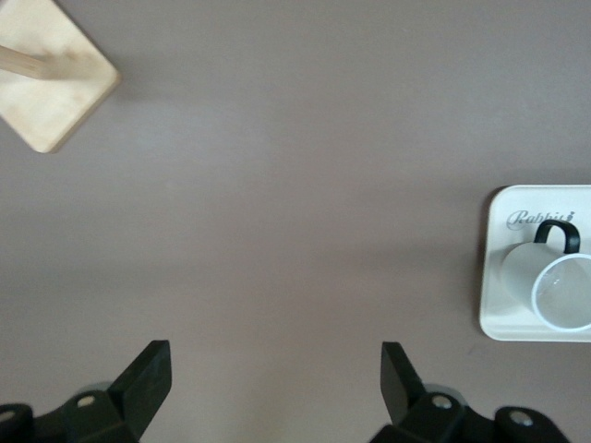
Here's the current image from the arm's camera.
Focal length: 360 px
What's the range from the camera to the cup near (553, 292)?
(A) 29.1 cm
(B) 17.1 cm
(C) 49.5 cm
C
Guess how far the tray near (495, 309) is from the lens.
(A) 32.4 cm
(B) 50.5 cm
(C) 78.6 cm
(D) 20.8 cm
B
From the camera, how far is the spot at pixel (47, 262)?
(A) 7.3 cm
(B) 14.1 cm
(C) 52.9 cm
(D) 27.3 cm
C
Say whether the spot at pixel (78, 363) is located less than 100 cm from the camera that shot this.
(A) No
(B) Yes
B
